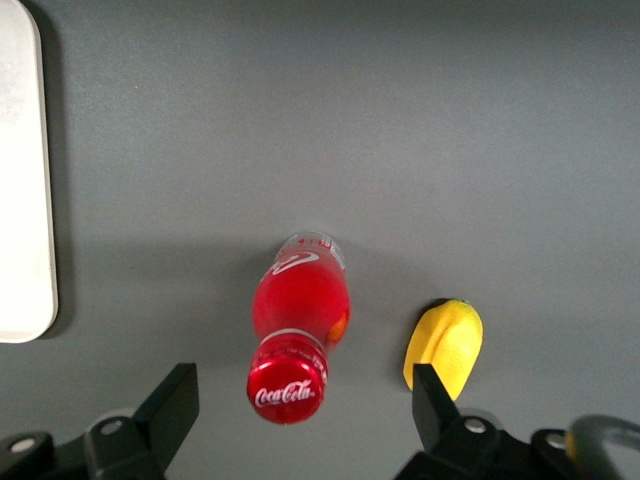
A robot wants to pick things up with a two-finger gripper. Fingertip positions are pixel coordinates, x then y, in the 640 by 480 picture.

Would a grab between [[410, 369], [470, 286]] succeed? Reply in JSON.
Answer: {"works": true}

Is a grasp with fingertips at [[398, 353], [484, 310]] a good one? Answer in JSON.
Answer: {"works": true}

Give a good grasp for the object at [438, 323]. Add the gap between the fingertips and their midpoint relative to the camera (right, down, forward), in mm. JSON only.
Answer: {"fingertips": [[436, 377], [464, 291]], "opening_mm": 75, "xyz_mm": [99, 75, 303]}

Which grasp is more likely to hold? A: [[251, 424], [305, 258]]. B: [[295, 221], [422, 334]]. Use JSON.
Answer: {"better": "A", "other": "misses"}

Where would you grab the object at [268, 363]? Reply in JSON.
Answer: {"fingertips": [[233, 322], [357, 340]]}

